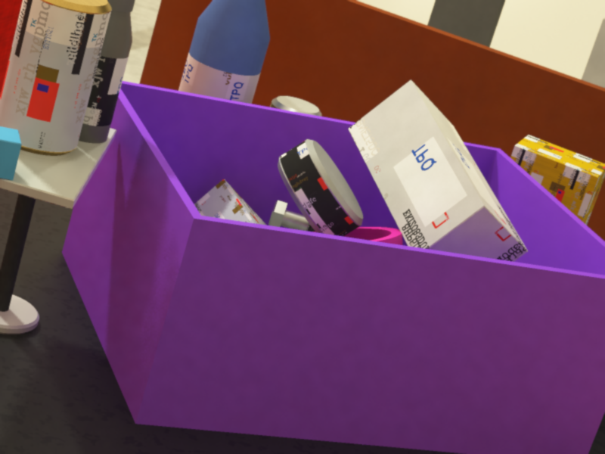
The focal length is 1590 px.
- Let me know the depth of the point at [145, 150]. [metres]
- 1.26 metres.
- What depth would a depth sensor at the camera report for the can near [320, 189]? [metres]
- 1.29 metres.
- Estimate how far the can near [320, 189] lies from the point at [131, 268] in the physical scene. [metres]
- 0.17 metres.
